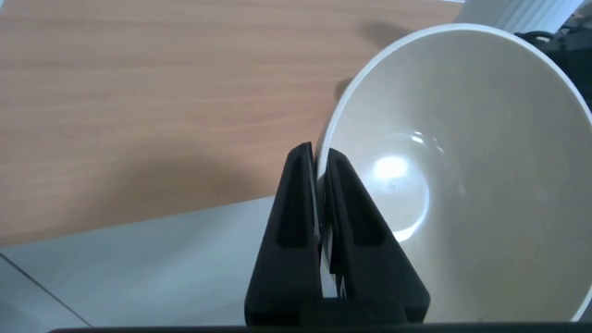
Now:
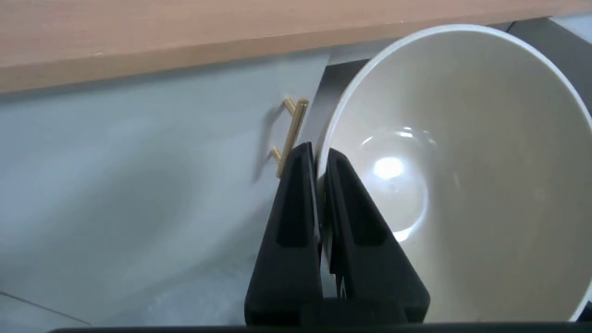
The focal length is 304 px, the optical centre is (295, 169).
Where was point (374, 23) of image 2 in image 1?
hidden
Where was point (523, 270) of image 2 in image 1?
out of view
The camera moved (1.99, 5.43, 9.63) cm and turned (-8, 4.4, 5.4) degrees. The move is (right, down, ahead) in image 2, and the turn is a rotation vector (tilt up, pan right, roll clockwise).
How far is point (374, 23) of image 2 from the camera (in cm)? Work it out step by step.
Match in image 1: hidden, so can't triangulate
Depth by eye ≈ 30.6 cm
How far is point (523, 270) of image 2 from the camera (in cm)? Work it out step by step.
Match in image 1: out of view, so can't triangulate
Depth by eye ≈ 14.5 cm
